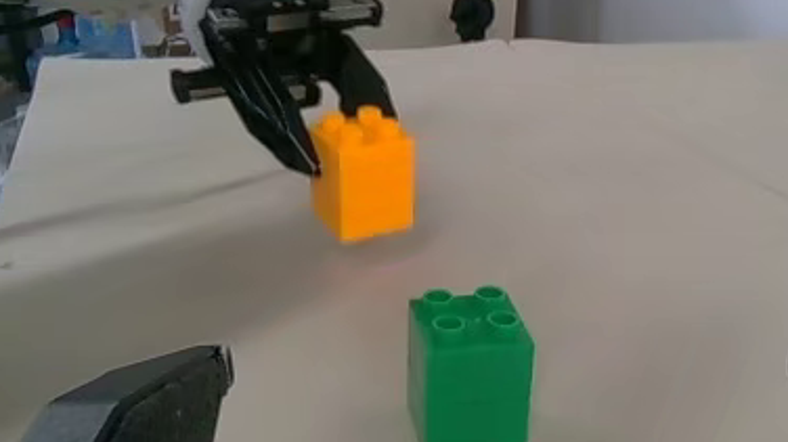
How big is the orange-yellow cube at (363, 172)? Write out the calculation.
Real size ~ 5.3 cm
Endpoints: (363, 107), (363, 237)
Apparent size = 237 - 107 = 130 px
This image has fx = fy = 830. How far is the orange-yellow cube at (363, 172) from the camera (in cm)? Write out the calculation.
Distance = focal length * real size / apparent size = 830 * 5.3 / 130 = 33.8 cm
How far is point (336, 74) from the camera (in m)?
0.378
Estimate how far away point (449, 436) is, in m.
0.242
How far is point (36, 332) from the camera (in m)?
0.312
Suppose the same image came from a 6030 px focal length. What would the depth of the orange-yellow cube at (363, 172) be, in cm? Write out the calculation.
Distance = focal length * real size / apparent size = 6030 * 5.3 / 130 = 245.8 cm
